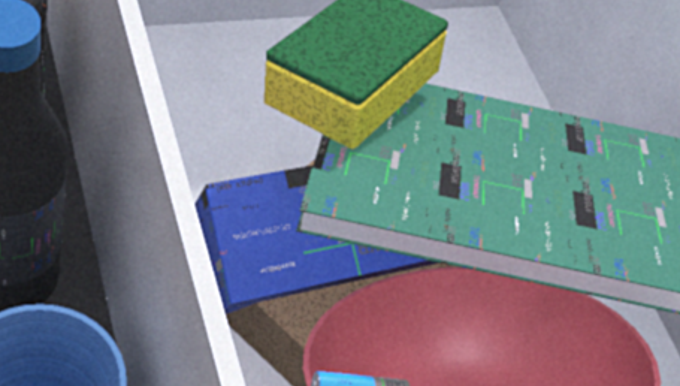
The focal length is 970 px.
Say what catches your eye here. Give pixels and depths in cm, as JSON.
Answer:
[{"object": "bottle", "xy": [6, 165], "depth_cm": 48.3}, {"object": "sponge", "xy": [354, 63], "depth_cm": 54.1}]

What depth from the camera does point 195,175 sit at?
0.690m

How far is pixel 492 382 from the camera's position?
589 millimetres

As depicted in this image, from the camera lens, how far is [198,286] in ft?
1.310

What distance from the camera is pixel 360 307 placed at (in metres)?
0.586

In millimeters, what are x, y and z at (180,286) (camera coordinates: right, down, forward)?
(-69, 40, 425)

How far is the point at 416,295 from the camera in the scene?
23.82 inches

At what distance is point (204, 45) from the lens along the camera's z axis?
758 mm

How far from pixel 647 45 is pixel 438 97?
19.0 centimetres

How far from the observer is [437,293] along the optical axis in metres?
0.608

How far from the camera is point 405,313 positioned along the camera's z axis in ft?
1.975

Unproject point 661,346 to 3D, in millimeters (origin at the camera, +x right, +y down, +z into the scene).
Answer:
(236, 113, 713)
